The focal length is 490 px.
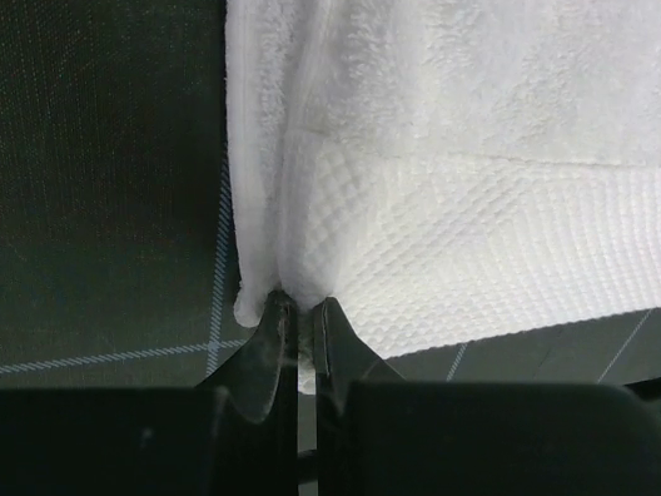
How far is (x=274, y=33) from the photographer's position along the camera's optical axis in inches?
4.22

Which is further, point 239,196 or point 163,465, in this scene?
point 239,196

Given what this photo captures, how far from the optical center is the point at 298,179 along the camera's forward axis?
12.7 cm

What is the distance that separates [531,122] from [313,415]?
13.4 cm

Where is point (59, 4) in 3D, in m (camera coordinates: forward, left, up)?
(0.091, 0.052, 0.046)

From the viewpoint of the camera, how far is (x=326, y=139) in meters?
0.123

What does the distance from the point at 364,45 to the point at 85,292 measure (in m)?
0.096

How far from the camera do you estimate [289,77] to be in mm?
114

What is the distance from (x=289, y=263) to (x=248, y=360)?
0.162ft

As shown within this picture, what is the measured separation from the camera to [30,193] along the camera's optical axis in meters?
0.110

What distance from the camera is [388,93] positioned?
0.397ft

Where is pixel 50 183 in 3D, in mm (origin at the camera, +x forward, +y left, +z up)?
(110, 64, 15)

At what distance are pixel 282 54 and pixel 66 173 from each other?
56 millimetres

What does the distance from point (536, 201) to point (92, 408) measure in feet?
0.515

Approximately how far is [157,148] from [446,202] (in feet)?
0.275

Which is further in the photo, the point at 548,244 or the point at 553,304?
the point at 553,304

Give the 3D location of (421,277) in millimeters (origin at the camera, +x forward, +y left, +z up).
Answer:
(165, -30, -10)

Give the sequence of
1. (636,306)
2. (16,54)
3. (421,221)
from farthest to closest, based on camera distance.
(636,306)
(421,221)
(16,54)

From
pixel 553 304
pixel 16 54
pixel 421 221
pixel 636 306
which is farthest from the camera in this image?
pixel 636 306

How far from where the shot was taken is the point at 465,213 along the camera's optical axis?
0.154m

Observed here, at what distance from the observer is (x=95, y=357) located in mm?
144

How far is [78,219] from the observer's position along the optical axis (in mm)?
118

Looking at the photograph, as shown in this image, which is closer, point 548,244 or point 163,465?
point 163,465
